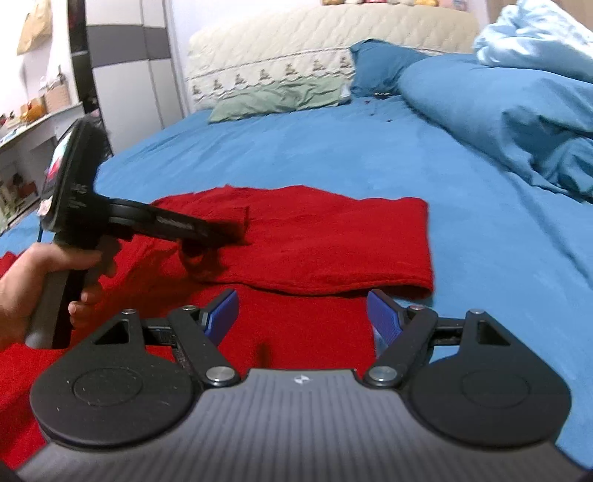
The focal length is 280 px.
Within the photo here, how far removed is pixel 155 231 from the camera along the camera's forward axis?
175 millimetres

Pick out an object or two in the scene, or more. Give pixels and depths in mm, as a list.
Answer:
- bed (296, 156): 487 mm
- green pillow (282, 98): 1036 mm
- heaped blue duvet (500, 107): 273 mm
- cream headboard (296, 41): 1216 mm
- red garment (315, 241): 227 mm

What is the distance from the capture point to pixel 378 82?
1082 millimetres

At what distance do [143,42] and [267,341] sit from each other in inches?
70.57

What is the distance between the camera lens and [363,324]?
0.164 metres

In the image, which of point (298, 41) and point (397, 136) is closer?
point (397, 136)

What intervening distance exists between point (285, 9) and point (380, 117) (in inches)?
43.69

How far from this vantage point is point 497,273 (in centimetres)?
17.0

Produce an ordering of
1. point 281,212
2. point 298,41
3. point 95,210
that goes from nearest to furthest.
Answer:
point 95,210 < point 281,212 < point 298,41

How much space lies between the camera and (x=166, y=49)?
135.9 cm

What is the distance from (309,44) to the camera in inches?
47.56

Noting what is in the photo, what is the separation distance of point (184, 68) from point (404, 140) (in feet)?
5.598

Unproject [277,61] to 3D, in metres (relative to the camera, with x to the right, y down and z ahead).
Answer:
(-0.118, -0.946, 1.288)

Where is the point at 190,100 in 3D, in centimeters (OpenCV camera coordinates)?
(-74.7, -92.3, 162.4)

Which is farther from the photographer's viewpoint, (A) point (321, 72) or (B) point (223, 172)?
(A) point (321, 72)

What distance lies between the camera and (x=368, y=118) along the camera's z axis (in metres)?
0.716

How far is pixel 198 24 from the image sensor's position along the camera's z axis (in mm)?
1328

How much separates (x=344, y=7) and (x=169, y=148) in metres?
1.174
